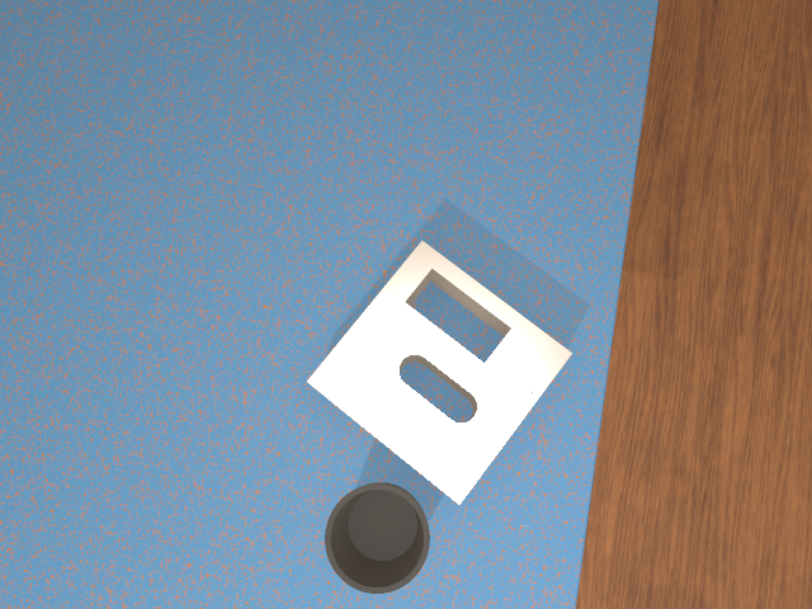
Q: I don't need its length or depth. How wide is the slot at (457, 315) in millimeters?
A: 44 millimetres
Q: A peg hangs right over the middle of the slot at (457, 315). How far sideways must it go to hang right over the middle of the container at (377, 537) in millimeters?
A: 215 millimetres
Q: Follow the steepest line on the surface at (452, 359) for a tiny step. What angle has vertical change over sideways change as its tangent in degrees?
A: 0 deg
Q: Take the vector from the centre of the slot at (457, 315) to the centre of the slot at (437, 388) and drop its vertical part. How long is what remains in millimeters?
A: 75 millimetres
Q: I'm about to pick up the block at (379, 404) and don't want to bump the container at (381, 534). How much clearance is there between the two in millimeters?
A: 20 millimetres
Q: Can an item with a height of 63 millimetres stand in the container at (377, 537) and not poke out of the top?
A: yep
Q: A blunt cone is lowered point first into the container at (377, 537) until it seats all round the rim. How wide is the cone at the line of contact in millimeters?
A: 76 millimetres
